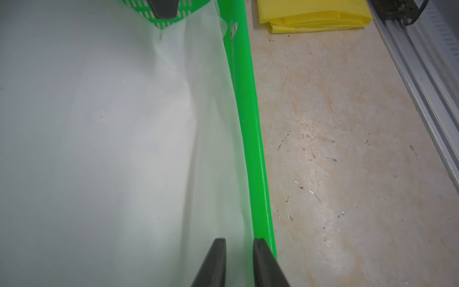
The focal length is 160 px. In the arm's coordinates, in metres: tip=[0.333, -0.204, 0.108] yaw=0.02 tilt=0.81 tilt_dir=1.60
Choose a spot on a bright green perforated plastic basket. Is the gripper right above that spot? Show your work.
Bright green perforated plastic basket: pixel (257, 187)
Where the gripper would land: (236, 228)
Error right in the picture ~ 0.017 m
Error up in the picture ~ 0.032 m
Picture right, in the arm's axes = (cos(yaw), sin(yaw)) = (cos(0.02), sin(0.02)) = (1.000, 0.020)
Picture up, in the arm's axes = (-sin(yaw), cos(yaw)) = (-0.020, 1.000)
Move = error right * picture right + error up * picture up = 0.017 * (1.000, 0.020) + 0.032 * (-0.020, 1.000) = (0.016, 0.032) m
New position = tip + move = (0.333, -0.204) + (0.016, 0.032) = (0.349, -0.172) m
Length of the move = sqrt(0.016**2 + 0.032**2) = 0.036 m
Lined up (within 0.02 m)? 0.036 >= 0.02, so no
